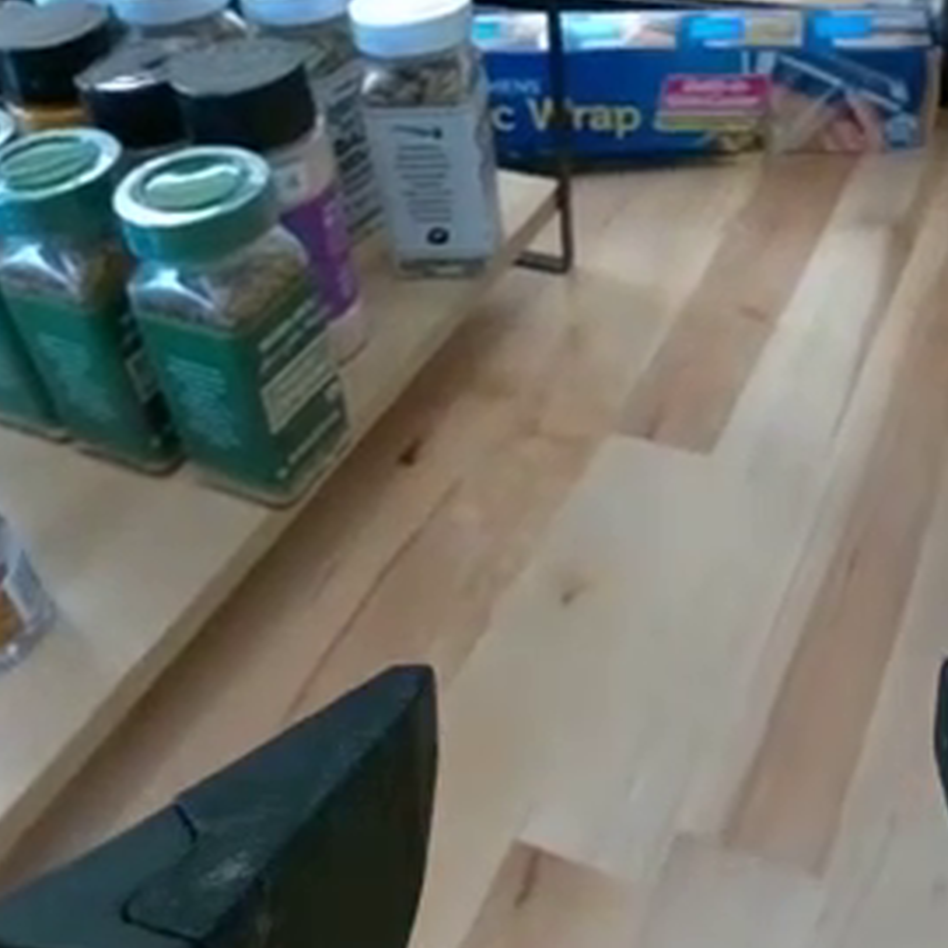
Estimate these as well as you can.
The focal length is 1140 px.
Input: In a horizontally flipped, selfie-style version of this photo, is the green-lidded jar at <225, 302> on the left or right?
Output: Right
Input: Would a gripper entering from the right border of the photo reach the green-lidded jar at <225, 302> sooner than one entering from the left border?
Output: No
